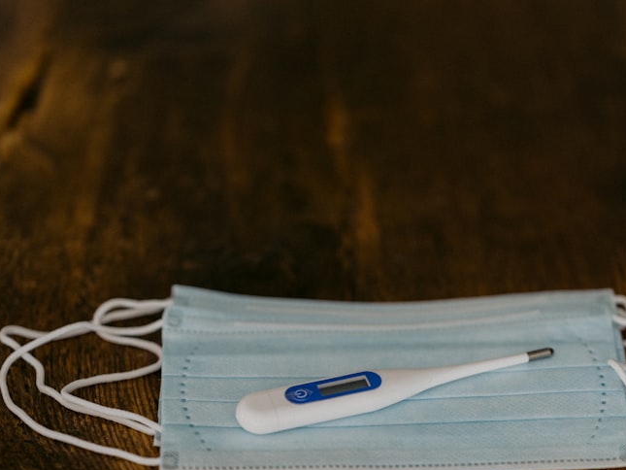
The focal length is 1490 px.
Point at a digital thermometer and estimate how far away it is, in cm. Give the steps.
Location: (354, 392)
Opposite edges: (235, 416), (552, 352)
Span in pixels = sqrt((552 - 235)^2 + (416 - 352)^2) = 323 px
Real span ≈ 11.8 cm
Depth = focal length * real span / span in pixels = 1490 * 11.8 / 323 = 54.4 cm
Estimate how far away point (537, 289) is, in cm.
61.5
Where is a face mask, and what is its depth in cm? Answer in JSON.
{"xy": [382, 335], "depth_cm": 58.4}
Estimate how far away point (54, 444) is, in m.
0.548
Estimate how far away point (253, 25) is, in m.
0.747
